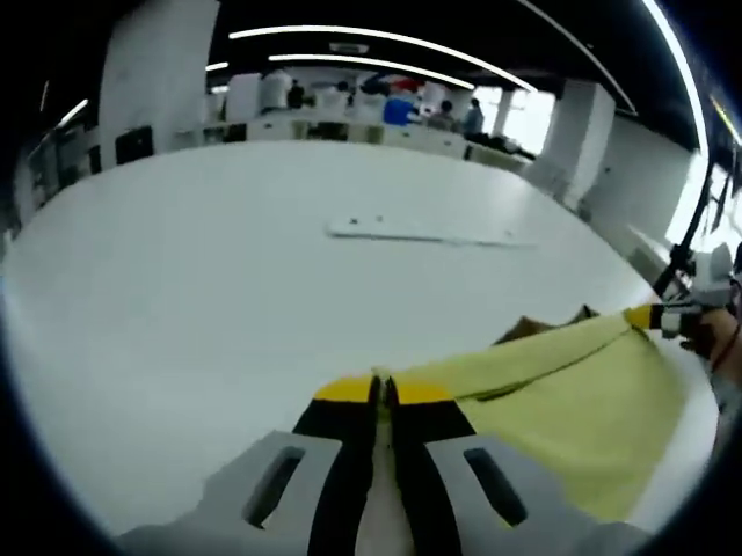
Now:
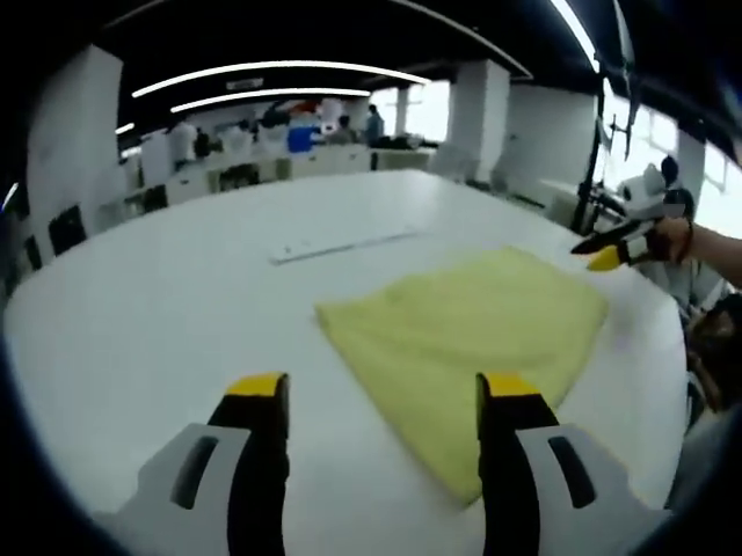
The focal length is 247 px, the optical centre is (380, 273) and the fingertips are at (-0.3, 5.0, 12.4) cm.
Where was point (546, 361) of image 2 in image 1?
[622, 479]
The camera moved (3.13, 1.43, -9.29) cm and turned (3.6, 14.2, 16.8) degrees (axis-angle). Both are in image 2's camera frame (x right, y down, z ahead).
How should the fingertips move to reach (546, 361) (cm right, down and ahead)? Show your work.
In image 1: (622, 479)
Lens distortion: too large to triangulate
Depth ≈ 19.5 cm
Right of the camera ≈ 16.8 cm
Down from the camera ≈ 8.9 cm
From the fingertips = (right, down, depth) - fingertips = (16.8, 8.9, 19.5) - (-0.3, 5.0, 12.4) = (17.1, 3.9, 7.1) cm
Between the fingers? no
